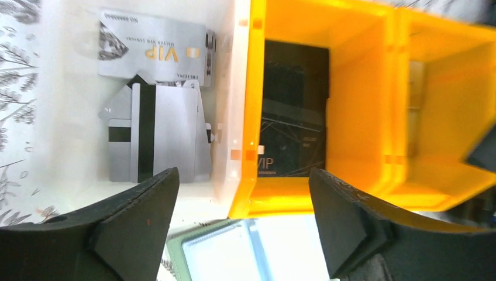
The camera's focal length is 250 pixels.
How far is it from the fingertips to the black VIP card at (296, 62)? (Unit: cm) Format: JSON Answer: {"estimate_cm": 15.2}
